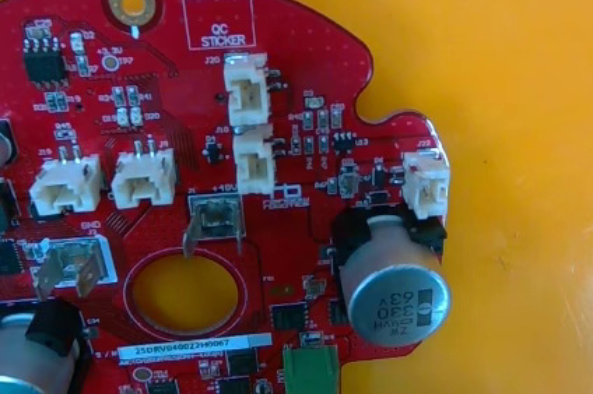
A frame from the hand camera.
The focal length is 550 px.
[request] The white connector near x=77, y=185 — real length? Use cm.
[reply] Looks like 1.0 cm.
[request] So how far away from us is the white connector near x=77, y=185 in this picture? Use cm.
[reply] I'd say 8.0 cm.
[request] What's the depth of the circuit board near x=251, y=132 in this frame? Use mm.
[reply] Roughly 80 mm from the viewpoint.
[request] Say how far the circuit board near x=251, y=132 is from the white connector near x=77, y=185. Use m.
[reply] approx 0.026 m
